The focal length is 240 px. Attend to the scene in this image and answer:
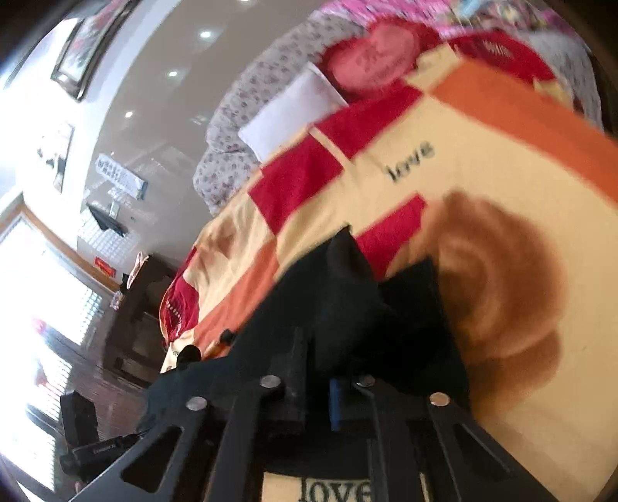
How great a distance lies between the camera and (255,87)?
2.358 ft

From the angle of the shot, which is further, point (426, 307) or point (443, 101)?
point (443, 101)

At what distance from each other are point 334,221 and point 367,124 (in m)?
0.123

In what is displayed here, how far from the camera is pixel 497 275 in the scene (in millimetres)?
92

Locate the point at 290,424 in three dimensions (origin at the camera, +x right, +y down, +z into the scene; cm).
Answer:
(-0.6, 4.7, 6.4)

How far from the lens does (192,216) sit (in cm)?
143.2

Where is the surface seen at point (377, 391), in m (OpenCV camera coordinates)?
(0.023, 0.041, 0.073)

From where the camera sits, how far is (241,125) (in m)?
0.814

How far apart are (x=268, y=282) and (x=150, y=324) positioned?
245.6cm

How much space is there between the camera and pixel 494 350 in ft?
0.256

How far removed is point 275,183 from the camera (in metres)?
0.302

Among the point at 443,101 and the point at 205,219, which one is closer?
the point at 443,101

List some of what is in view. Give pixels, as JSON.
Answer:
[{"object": "pants", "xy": [348, 294]}]

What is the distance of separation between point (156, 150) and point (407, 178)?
1.495 metres

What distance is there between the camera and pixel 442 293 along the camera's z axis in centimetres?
11.3

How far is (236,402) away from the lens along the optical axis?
67 millimetres

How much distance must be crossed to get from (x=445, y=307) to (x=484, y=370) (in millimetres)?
40

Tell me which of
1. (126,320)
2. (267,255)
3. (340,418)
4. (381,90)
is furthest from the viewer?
(126,320)
